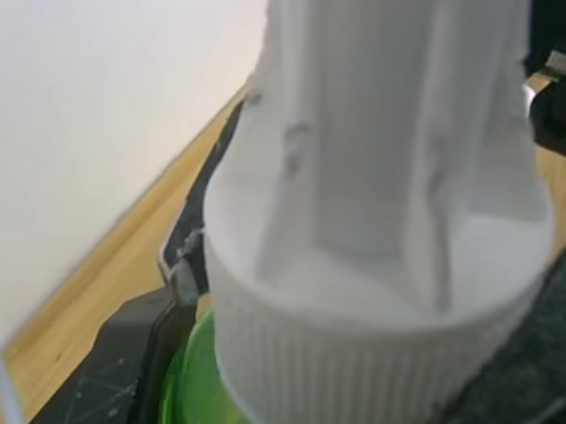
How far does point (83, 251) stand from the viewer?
0.330m

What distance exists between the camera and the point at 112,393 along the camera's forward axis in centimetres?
6.4

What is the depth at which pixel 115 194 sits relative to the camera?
35.1 cm

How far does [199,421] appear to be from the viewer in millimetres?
63

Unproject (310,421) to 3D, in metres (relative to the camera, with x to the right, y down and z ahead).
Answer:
(0.002, 0.018, 0.054)

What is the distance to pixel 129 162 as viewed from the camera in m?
0.360

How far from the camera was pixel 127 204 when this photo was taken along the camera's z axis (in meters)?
0.365

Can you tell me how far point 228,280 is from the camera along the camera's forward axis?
0.180ft

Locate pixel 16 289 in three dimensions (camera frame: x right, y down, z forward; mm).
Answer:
(-123, 36, 287)

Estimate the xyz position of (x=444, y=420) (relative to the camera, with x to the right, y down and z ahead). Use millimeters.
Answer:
(14, 18, 55)

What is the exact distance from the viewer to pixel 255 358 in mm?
55

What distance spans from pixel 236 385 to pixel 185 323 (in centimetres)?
2.0

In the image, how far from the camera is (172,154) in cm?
40.4
